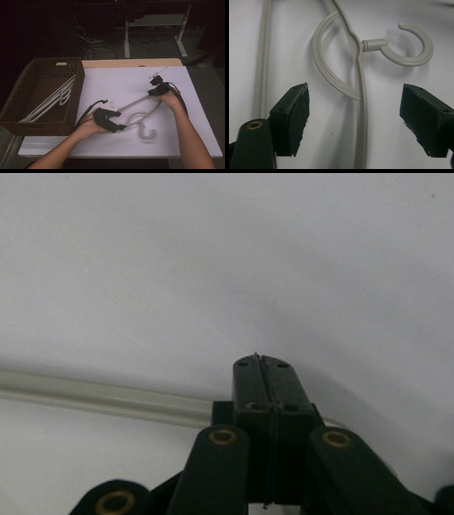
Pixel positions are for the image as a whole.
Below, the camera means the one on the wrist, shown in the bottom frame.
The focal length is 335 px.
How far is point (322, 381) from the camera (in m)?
0.131
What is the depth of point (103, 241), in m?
0.151
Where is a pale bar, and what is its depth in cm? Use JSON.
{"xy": [54, 389], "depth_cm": 13.3}
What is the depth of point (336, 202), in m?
0.153
